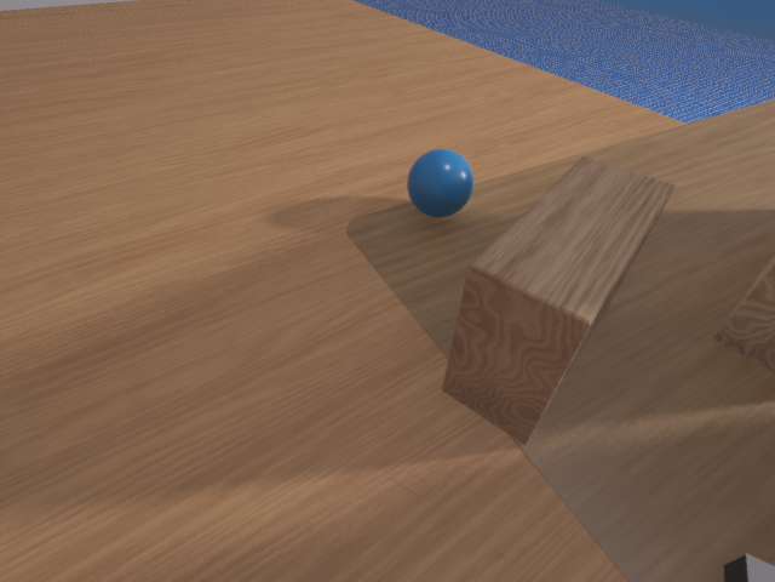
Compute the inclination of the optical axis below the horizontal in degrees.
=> 44 degrees
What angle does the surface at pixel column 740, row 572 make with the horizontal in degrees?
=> 90 degrees
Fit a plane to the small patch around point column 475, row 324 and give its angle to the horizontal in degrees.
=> 90 degrees
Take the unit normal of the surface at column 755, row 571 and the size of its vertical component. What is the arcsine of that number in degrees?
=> 90 degrees
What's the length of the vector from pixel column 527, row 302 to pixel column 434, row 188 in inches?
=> 6 inches
